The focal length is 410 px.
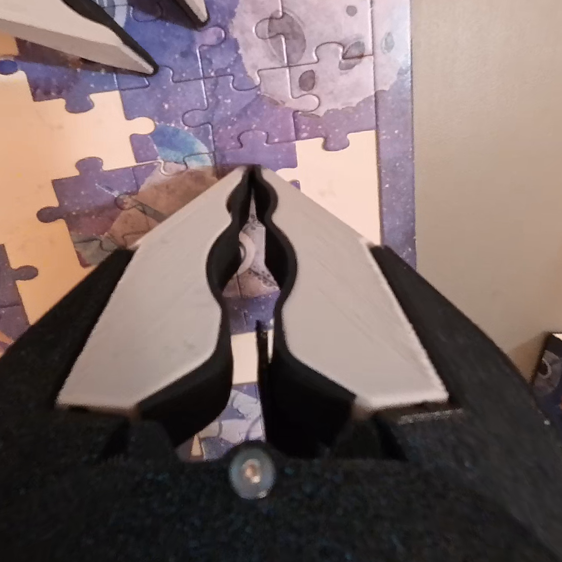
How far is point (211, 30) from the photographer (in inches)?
5.13

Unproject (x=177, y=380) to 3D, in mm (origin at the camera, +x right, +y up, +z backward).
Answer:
(-17, -15, -70)

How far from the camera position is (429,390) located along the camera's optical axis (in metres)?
0.071

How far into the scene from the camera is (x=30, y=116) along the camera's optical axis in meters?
0.137

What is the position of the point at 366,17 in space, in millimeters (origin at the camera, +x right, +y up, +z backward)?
(30, 95, -133)

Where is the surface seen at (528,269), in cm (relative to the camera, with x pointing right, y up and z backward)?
(10.7, 0.8, -18.6)

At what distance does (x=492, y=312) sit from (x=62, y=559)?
0.618 ft

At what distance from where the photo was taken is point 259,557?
0.165 ft

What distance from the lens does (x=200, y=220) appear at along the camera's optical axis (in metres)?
0.102

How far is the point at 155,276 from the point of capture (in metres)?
0.087

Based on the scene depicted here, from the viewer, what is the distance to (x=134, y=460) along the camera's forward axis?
57 millimetres

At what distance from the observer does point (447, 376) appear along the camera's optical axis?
0.239 ft

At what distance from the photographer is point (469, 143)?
0.519 ft
